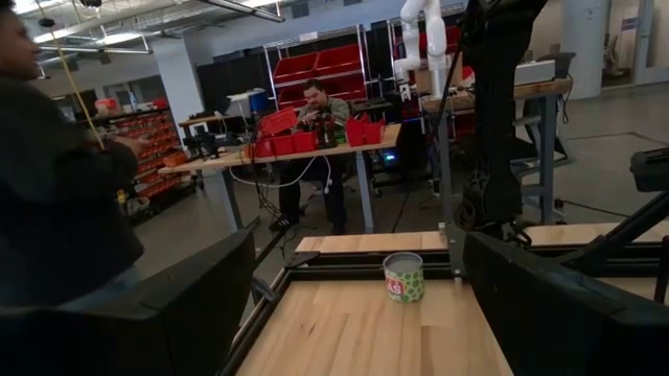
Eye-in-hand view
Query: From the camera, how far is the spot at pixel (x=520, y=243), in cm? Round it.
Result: About 57 cm.
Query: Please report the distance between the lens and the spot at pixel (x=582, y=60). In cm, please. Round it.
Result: Close to 484 cm.
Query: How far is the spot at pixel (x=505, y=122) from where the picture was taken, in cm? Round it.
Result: About 48 cm from the camera.
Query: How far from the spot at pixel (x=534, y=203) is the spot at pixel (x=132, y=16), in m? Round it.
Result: Around 4.91 m, point to point.
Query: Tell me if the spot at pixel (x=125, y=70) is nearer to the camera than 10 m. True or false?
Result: True.
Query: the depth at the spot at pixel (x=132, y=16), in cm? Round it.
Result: Close to 421 cm.
